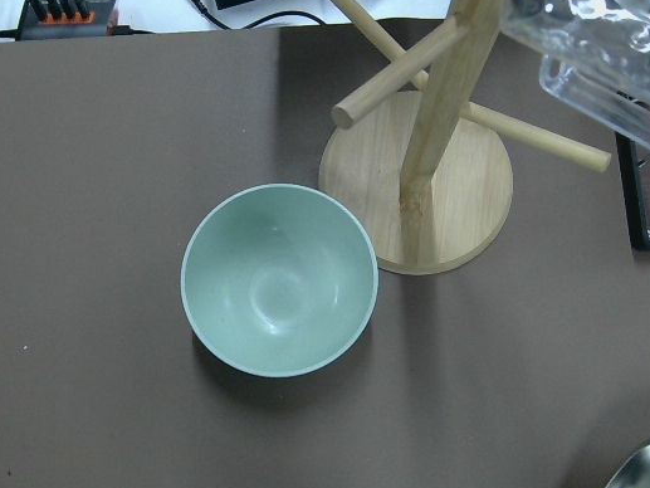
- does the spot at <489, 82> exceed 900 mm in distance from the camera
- Nope
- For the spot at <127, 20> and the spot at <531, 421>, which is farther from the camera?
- The spot at <127, 20>
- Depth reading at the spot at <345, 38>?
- About 505 mm
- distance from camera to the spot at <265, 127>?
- About 484 mm
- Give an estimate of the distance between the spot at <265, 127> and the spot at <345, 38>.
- About 105 mm
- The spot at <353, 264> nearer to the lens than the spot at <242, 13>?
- Yep
